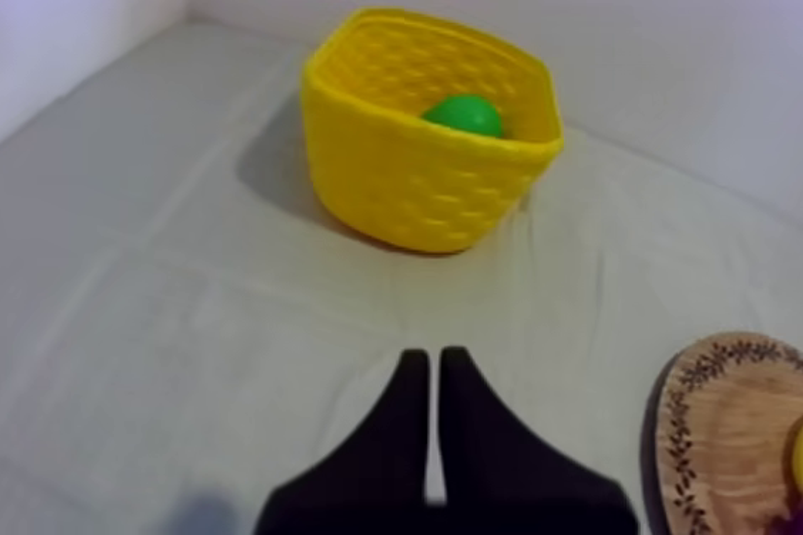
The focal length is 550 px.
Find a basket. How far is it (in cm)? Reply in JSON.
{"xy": [419, 185], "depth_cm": 37.7}
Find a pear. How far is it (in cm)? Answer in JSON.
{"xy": [464, 114], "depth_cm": 48.1}
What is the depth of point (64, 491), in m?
0.231
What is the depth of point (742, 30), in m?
0.564
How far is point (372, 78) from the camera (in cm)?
52.5
